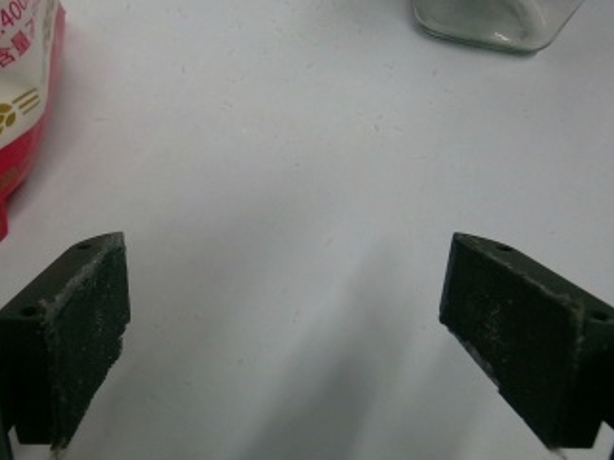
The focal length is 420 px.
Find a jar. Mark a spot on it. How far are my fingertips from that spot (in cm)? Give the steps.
Where the fingertips would meet: pixel (284, 257), depth ~ 11.4 cm
Jar: pixel (517, 25), depth ~ 22.0 cm
Forward = object depth - fingertip depth = 22.0 - 11.4 = 10.6 cm
Right of the fingertips ~ 13.3 cm
Down from the fingertips ~ -11.6 cm
Distance = sqrt(forward**2 + right**2 + down**2) = sqrt(10.6**2 + 13.3**2 + (-11.6)**2) = 20.6 cm
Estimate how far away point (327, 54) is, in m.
0.20
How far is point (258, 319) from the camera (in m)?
0.12
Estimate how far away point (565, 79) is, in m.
0.21
